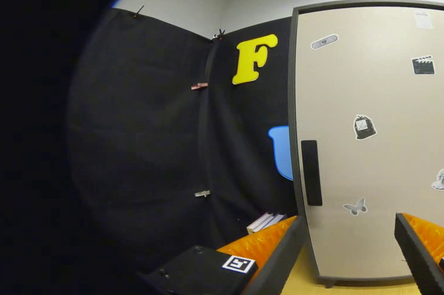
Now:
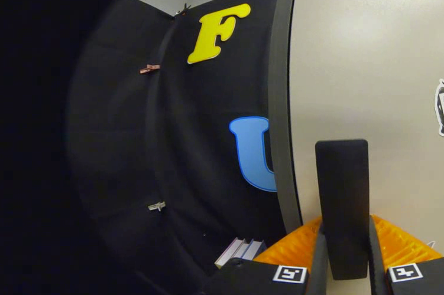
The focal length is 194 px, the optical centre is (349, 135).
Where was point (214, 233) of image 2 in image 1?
[246, 216]
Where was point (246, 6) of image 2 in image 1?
[273, 37]
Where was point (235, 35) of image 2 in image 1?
[268, 62]
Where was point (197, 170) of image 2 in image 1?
[240, 164]
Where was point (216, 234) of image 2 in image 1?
[247, 217]
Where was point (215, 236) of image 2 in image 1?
[246, 218]
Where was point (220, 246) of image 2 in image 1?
[250, 225]
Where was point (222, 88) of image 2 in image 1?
[262, 104]
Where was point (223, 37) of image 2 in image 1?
[259, 64]
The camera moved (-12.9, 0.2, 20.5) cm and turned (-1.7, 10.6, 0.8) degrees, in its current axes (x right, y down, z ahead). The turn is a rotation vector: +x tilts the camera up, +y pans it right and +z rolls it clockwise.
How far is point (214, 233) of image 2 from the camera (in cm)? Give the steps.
In image 1: (246, 216)
Lens distortion: too large to triangulate
Estimated depth ≈ 55.6 cm
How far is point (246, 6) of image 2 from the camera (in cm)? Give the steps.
In image 1: (273, 37)
Lens distortion: too large to triangulate
Estimated depth ≈ 53.2 cm
